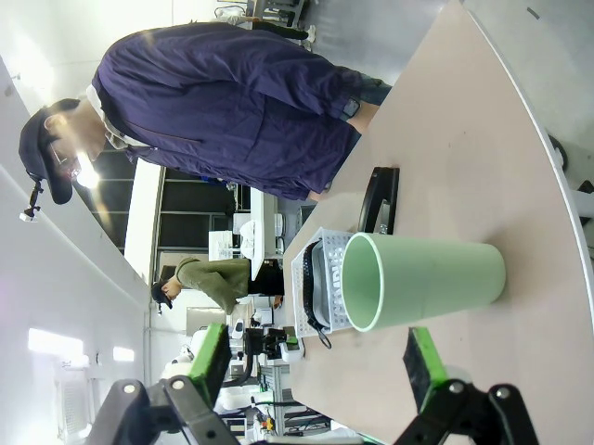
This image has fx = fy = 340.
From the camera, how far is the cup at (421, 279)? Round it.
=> 26 cm
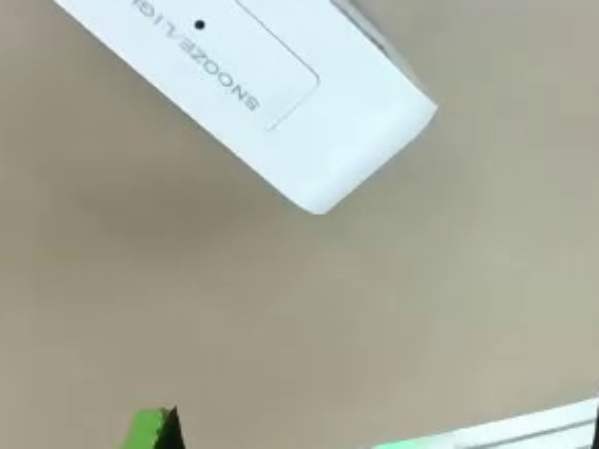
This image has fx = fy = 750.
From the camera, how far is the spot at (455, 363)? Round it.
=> 33 cm
